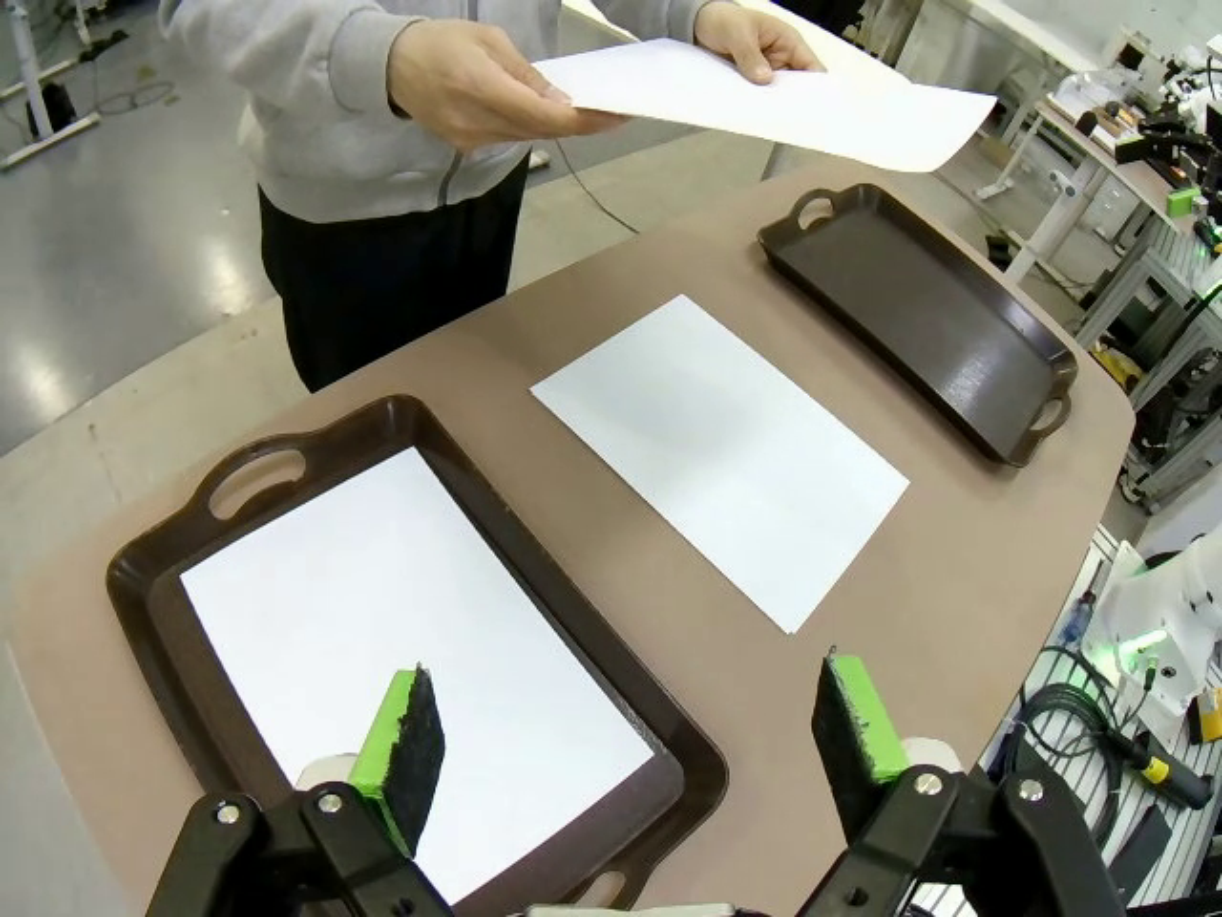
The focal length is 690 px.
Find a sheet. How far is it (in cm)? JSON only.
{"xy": [760, 478], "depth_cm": 58.6}
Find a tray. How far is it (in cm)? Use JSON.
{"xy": [871, 262], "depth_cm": 78.6}
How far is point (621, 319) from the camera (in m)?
0.66
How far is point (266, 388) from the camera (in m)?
1.57
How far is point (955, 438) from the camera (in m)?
0.66
